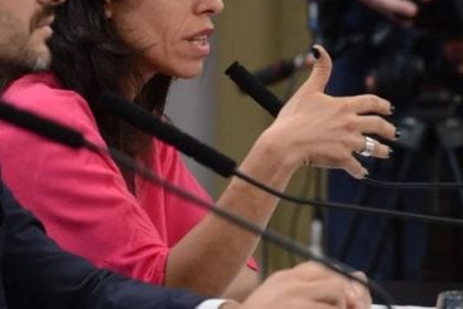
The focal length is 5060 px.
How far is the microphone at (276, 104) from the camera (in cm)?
521.3
